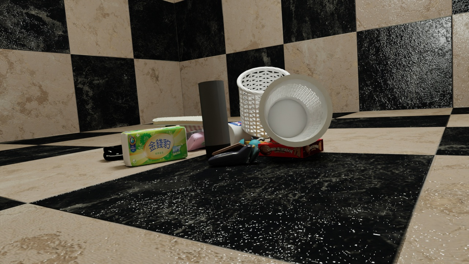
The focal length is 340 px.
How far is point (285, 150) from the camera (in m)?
1.016
